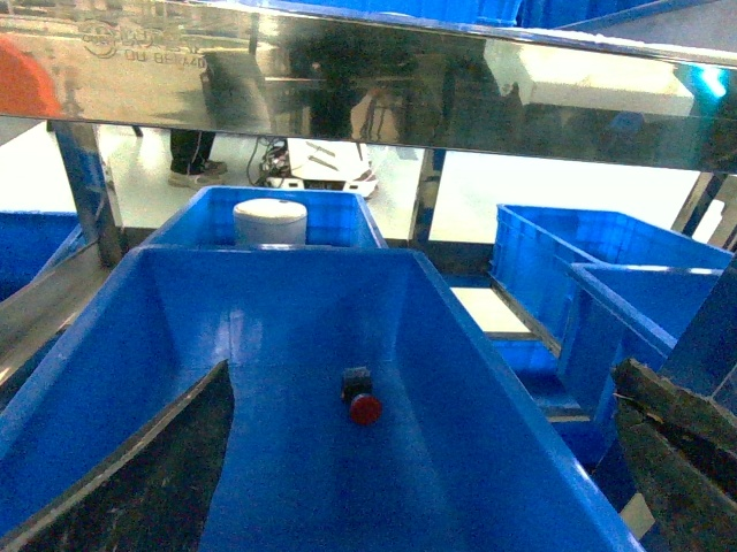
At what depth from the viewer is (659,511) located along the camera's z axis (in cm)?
8.7

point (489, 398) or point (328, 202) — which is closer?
point (489, 398)

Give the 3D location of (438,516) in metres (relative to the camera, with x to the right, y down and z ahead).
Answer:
(0.056, 0.222, 0.443)

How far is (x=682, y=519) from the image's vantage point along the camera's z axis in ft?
0.261

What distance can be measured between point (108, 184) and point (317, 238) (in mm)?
413

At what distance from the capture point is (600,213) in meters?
1.098

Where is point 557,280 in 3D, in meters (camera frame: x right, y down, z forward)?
(0.307, -0.010, 0.800)

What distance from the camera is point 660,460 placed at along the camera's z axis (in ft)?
0.275

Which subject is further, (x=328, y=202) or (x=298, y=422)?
(x=328, y=202)

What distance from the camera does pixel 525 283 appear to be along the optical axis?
92.3 cm

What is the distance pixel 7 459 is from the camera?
26.2 cm

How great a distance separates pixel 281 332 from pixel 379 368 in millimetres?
143

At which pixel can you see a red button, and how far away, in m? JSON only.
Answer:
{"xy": [359, 398], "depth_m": 0.534}

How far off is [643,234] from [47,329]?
1157 mm

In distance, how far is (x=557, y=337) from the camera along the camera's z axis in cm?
79.4

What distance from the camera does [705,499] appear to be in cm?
7.4

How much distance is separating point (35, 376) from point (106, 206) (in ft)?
2.299

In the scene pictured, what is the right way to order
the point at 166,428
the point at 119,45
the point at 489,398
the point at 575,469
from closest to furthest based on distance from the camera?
1. the point at 166,428
2. the point at 119,45
3. the point at 575,469
4. the point at 489,398
